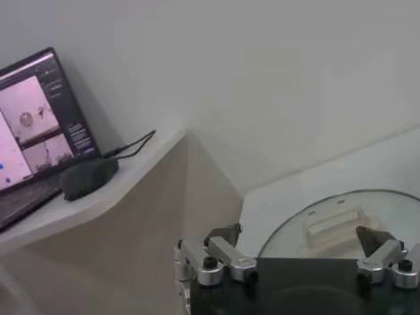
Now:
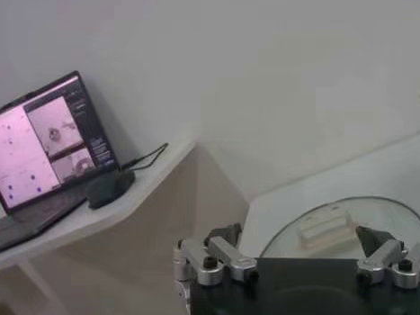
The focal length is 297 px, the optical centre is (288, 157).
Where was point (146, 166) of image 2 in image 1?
[130, 154]
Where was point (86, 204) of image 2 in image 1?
[62, 196]
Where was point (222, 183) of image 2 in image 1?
[214, 174]
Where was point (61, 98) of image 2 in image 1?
[34, 78]
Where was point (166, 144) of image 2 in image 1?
[154, 131]
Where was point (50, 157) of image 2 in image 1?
[21, 143]
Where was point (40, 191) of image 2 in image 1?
[9, 182]
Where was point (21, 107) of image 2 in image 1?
out of view
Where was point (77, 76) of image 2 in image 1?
[52, 54]
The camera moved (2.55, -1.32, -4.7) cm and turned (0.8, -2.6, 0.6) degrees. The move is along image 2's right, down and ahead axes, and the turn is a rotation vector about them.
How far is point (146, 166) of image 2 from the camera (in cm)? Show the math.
Match in image 1: (130, 154)
Lens distortion: small
With the camera's turn undone = (130, 154) rotated by (-0.8, 2.6, -0.6) degrees = (147, 160)
Disparity in y = 160 − 166 = -6 px, too small to triangulate
Depth ≈ 64.5 cm
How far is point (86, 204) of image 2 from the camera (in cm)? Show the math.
Match in image 1: (62, 196)
Lens distortion: small
With the camera's turn undone = (62, 196) rotated by (-0.8, 2.6, -0.6) degrees = (83, 201)
Disparity in x = 83 − 86 = -3 px, too small to triangulate
Depth ≈ 53.8 cm
